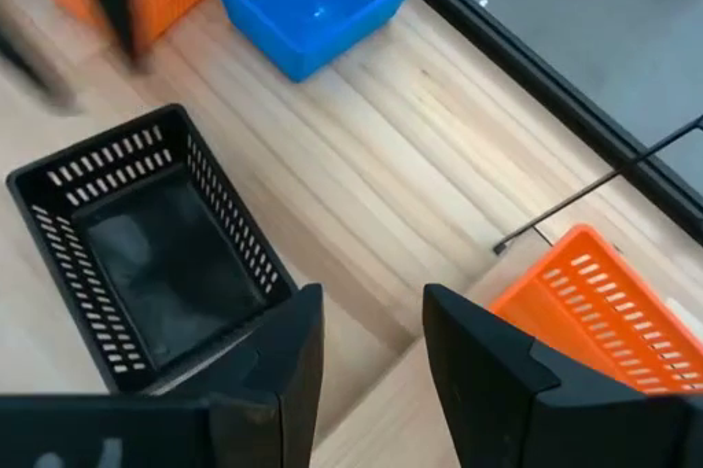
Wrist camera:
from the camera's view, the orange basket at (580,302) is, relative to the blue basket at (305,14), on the right.
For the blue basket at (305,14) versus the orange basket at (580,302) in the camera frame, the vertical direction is up.
